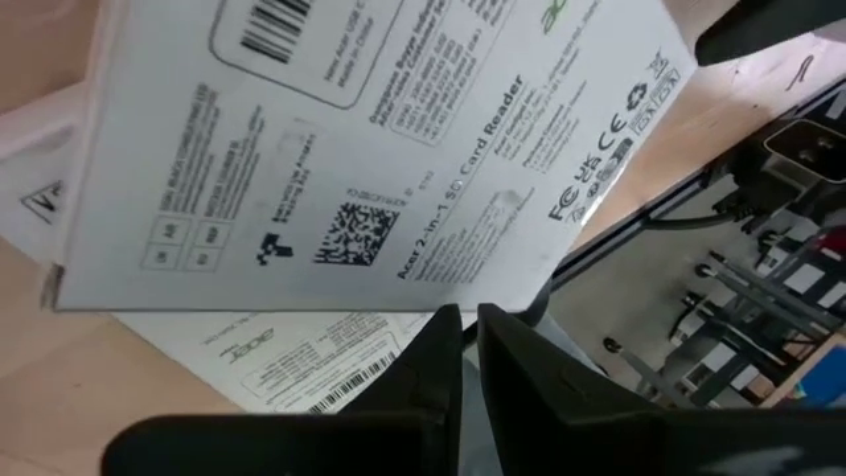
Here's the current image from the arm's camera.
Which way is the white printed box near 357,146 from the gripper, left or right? left
